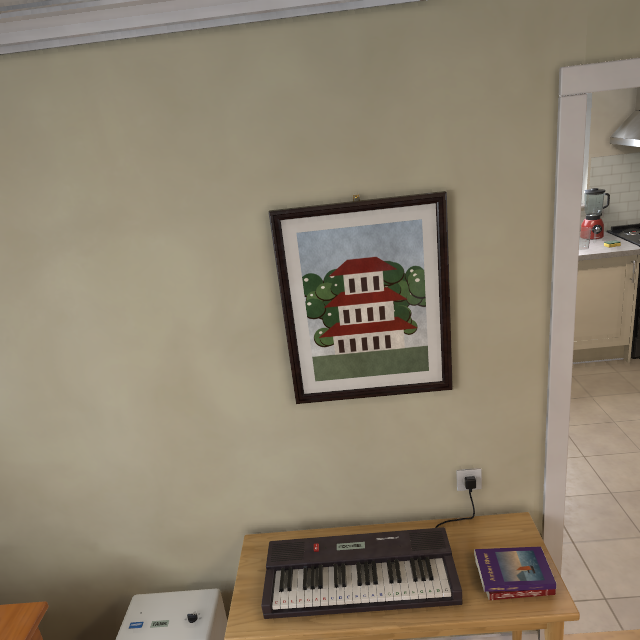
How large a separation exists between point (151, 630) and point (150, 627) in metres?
0.013

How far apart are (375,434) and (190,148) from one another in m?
1.058

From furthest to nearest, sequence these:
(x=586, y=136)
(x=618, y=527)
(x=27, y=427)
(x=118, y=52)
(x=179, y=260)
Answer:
(x=586, y=136) → (x=618, y=527) → (x=27, y=427) → (x=179, y=260) → (x=118, y=52)

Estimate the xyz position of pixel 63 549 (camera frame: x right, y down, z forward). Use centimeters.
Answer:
(-94.0, 84.1, 203.0)

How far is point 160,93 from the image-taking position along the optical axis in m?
1.476

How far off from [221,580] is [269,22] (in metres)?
1.871

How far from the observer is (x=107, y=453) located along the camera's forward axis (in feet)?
6.169

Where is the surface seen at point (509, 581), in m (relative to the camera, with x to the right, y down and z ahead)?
(0.546, 0.753, 1.595)

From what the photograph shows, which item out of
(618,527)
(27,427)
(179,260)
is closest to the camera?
(179,260)

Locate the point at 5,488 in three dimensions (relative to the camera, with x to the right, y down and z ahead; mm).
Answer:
(-1100, 589, 1937)

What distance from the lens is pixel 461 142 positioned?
1510mm

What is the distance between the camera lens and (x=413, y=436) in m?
1.842

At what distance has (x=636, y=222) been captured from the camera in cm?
446.7

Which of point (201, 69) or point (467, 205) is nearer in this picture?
point (201, 69)

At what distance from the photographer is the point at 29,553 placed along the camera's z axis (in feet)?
6.690

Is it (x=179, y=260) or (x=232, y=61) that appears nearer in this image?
(x=232, y=61)

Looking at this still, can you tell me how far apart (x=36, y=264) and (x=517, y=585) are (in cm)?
168.4

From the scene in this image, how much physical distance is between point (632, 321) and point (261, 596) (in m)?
3.613

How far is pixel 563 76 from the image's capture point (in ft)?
4.713

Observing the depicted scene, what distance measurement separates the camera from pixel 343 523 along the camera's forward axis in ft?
6.472

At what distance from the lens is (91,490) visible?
6.350 feet

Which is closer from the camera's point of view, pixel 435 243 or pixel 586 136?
pixel 435 243

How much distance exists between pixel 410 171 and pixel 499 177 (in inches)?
9.79
